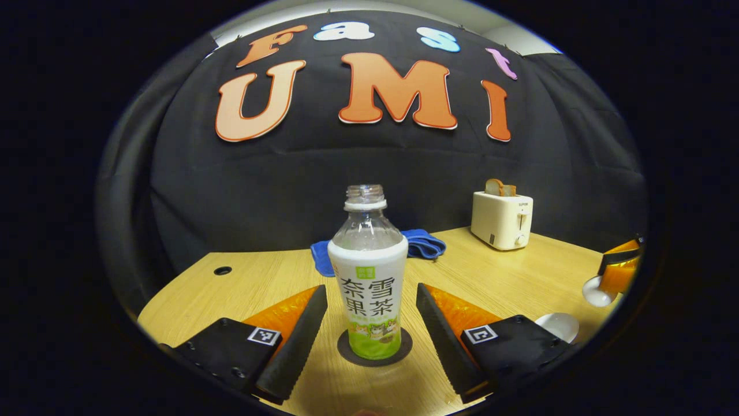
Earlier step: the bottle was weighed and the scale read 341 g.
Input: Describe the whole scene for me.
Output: A clear bottle with a white and green label stands without its cap on a dark round coaster on a light wooden table, between two open gripper jaws. Behind it are a blue cloth and a cream toaster with bread in it, and some white rounded items are at the right. Colourful letters spelling "Fast UMI" hang on a black cloth backdrop.
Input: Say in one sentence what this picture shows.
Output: A gripper's two jaws are open on either side of an uncapped drink bottle standing on a wooden table, with a black backdrop behind it.
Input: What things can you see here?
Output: A drink bottle, a dark round coaster, a blue cloth, a toaster with bread, white rounded items, a wooden table, gripper jaws and letters on a black backdrop.
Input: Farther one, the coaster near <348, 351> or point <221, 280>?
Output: point <221, 280>
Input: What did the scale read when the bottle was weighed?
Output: 341 g
